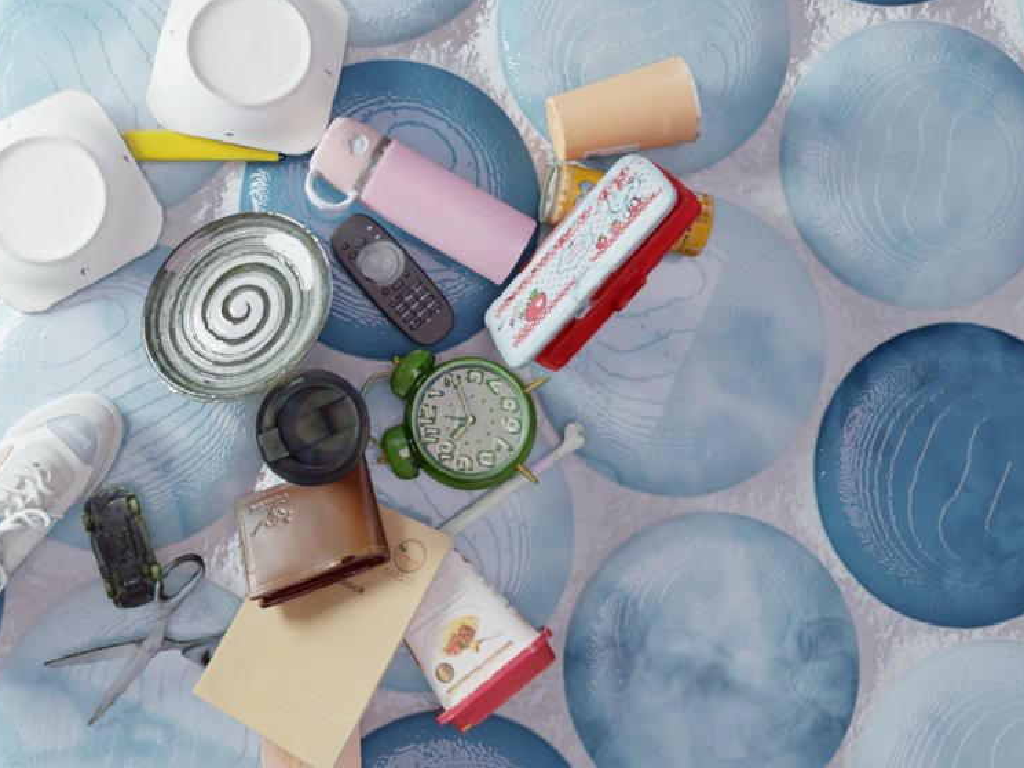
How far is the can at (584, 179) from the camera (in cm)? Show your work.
Edges: (543, 189), (712, 227)
True size parallel to the image plane ≈ 15.4 cm
Size in the image = sqrt((712 - 543)^2 + (227 - 189)^2) = 173 px
Focal length ≈ 1260 px
Distance from the camera = focal length * true size / size in the image = 1260 * 15.4 / 173 = 112.2 cm
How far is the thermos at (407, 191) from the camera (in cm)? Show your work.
Edges: (312, 153), (527, 247)
True size parallel to the image plane ≈ 20.5 cm
Size in the image = sqrt((527 - 312)^2 + (247 - 153)^2) = 235 px
Distance from the camera = focal length * true size / size in the image = 1260 * 20.5 / 235 = 109.9 cm
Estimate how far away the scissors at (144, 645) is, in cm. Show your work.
Edges: (45, 666), (201, 556)
True size parallel to the image plane ≈ 16.0 cm
Size in the image = sqrt((201 - 45)^2 + (666 - 556)^2) = 191 px
Distance from the camera = focal length * true size / size in the image = 1260 * 16.0 / 191 = 105.5 cm
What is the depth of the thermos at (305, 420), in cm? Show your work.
Edges: (312, 368), (312, 486)
True size parallel to the image plane ≈ 9.7 cm
Size in the image = 486 - 368 = 118 px
Distance from the camera = focal length * true size / size in the image = 1260 * 9.7 / 118 = 103.6 cm
